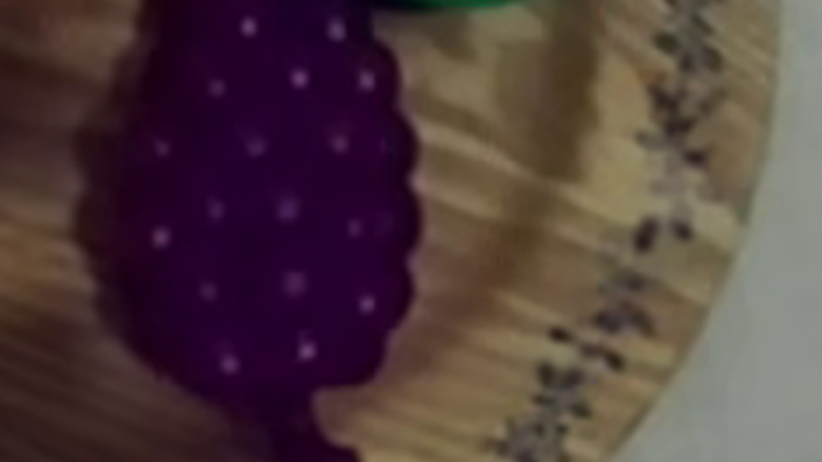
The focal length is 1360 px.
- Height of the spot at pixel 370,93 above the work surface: 4 cm
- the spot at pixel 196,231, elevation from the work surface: 5 cm
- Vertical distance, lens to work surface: 33 cm
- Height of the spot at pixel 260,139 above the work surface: 5 cm
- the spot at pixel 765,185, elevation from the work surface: 0 cm
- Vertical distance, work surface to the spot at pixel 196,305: 5 cm
